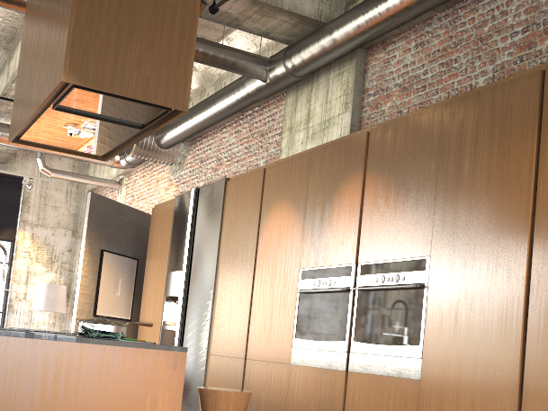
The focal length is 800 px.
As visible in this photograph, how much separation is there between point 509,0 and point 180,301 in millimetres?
4744

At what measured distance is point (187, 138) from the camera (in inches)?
484

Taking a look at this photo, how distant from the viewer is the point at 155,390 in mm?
4027

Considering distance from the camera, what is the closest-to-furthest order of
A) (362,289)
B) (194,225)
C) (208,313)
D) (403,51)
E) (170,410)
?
(170,410)
(362,289)
(403,51)
(208,313)
(194,225)

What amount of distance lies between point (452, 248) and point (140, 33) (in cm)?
221

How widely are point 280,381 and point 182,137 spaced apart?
5743mm

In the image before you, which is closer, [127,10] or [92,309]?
[127,10]

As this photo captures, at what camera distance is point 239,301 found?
7.60m

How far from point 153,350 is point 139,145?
8.51 m

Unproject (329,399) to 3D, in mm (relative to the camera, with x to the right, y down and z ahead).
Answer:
(415, 1451, 5847)

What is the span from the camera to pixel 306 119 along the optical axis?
8.80 meters

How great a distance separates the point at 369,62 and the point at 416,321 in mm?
3630

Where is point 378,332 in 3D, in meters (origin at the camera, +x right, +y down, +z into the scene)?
(0.72, 0.88, 5.45)

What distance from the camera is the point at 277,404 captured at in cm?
657

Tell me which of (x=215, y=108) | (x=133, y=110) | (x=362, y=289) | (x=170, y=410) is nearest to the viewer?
(x=170, y=410)

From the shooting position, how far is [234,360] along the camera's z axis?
24.5 feet

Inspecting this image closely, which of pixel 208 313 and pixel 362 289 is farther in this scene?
pixel 208 313

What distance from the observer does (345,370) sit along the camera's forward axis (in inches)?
227

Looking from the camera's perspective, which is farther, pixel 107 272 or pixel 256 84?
pixel 107 272

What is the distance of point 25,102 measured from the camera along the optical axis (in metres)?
5.07

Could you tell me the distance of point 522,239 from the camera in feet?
14.3

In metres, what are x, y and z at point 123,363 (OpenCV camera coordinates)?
(-0.75, 0.79, 3.97)

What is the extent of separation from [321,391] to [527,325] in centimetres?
218
